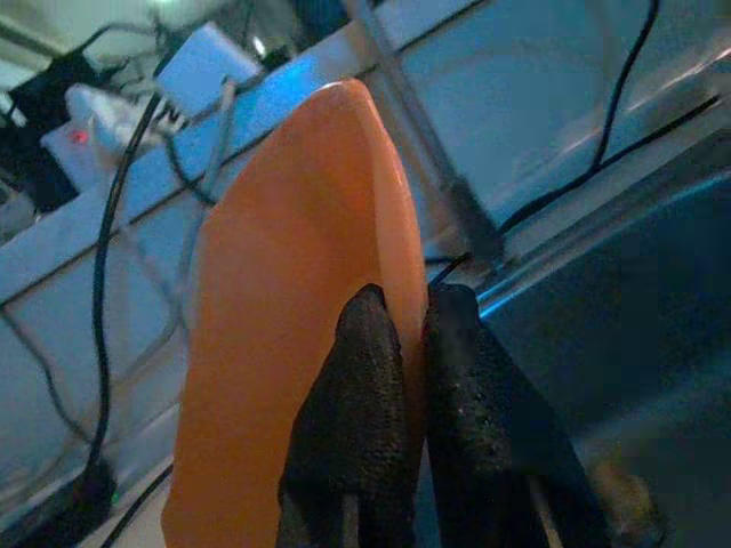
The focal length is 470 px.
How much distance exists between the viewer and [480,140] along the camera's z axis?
17.02 inches

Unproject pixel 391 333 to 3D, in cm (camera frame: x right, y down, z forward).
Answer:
(0.4, 0.9, 7.6)

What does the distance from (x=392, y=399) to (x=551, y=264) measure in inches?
13.74

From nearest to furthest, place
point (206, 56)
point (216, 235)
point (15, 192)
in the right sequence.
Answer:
point (216, 235) < point (206, 56) < point (15, 192)

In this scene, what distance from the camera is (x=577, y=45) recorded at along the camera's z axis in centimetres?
41.6

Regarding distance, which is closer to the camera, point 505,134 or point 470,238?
point 470,238

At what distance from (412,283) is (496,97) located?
1.292 ft

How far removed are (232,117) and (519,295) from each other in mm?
271

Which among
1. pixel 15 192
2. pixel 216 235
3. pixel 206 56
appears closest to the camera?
pixel 216 235

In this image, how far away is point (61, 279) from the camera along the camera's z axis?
0.38 m

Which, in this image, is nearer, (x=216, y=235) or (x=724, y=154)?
(x=216, y=235)

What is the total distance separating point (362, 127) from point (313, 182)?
0.06 metres

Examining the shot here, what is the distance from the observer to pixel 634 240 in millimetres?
370

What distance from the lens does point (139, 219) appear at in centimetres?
37.6

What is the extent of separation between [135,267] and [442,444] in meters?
0.39

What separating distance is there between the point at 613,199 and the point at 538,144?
0.09 meters

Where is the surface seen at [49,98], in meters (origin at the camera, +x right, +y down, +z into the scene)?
(-0.280, -0.159, 0.403)

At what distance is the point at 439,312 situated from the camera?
79mm

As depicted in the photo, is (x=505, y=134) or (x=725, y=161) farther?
(x=505, y=134)

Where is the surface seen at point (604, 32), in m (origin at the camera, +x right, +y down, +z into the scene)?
(0.218, -0.225, 0.415)

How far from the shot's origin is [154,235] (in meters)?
0.38

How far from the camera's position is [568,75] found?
1.396ft

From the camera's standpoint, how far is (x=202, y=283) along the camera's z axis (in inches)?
8.63
